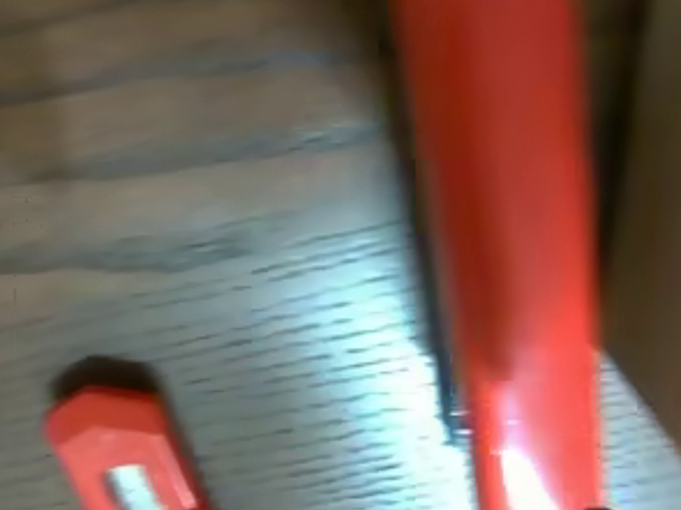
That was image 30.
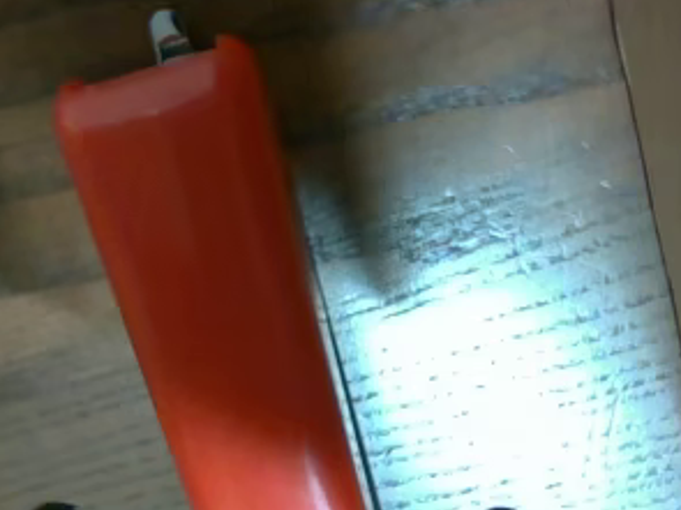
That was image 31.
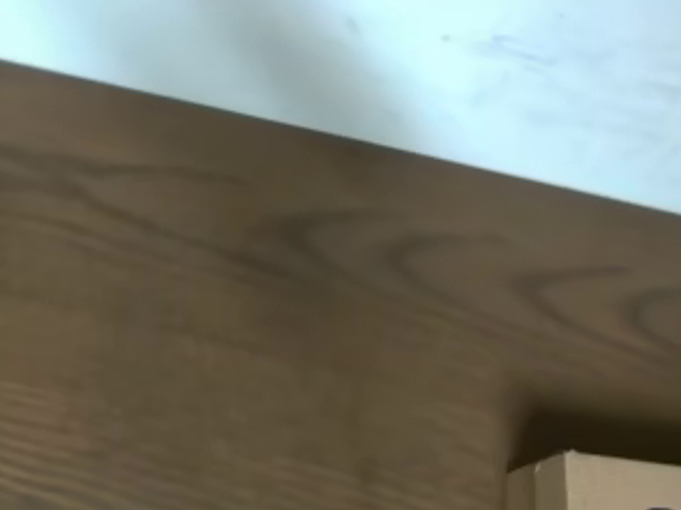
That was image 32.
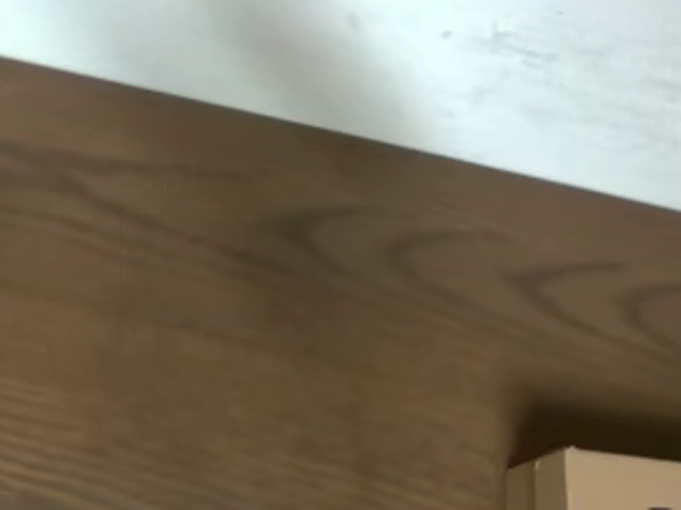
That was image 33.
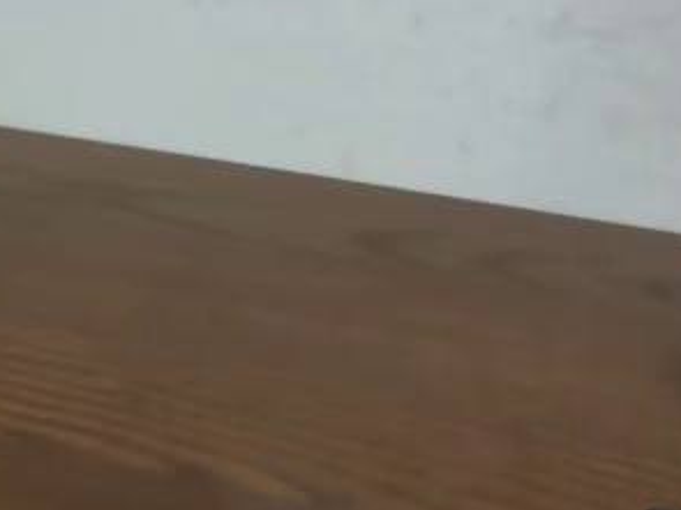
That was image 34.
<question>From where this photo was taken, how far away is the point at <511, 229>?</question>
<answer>0.59 m</answer>
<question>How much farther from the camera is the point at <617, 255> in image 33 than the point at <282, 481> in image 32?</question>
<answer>0.13 m</answer>
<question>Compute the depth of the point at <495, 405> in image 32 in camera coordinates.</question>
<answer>0.59 m</answer>
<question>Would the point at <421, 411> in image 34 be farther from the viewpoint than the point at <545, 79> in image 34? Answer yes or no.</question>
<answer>No</answer>
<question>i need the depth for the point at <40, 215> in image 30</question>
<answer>0.14 m</answer>
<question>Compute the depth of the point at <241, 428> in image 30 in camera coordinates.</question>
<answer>0.16 m</answer>
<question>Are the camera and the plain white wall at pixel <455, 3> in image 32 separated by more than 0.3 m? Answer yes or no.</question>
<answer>Yes</answer>
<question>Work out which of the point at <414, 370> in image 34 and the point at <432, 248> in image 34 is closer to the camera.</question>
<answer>The point at <414, 370> in image 34</answer>
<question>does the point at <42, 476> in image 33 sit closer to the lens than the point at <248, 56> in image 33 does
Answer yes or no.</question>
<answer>Yes</answer>
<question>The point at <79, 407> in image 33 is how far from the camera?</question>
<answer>0.53 m</answer>
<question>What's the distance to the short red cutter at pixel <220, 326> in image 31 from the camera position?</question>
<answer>0.08 m</answer>
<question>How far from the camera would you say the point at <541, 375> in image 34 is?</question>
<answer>0.42 m</answer>
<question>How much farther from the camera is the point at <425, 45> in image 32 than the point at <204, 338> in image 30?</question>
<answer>0.41 m</answer>
